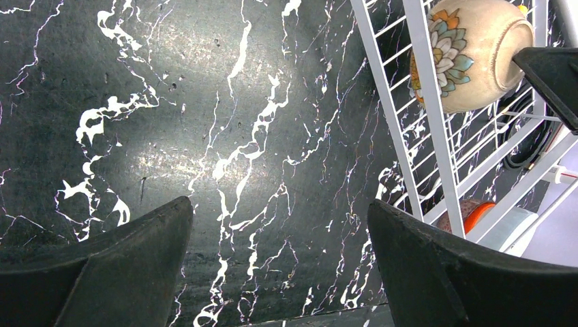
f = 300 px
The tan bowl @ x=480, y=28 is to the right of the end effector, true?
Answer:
Yes
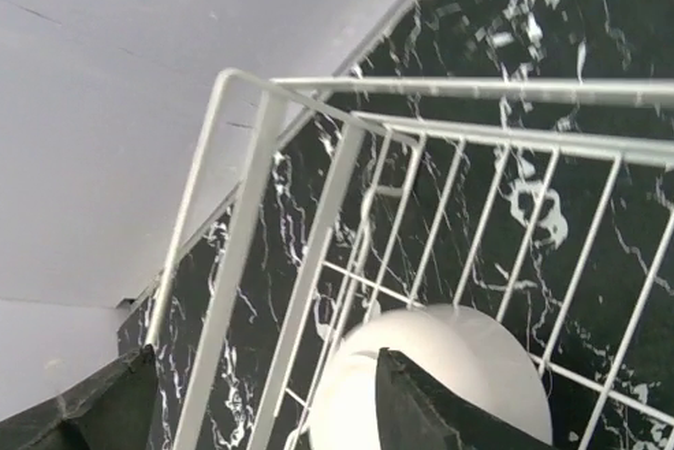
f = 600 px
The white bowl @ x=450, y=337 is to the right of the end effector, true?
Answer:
Yes
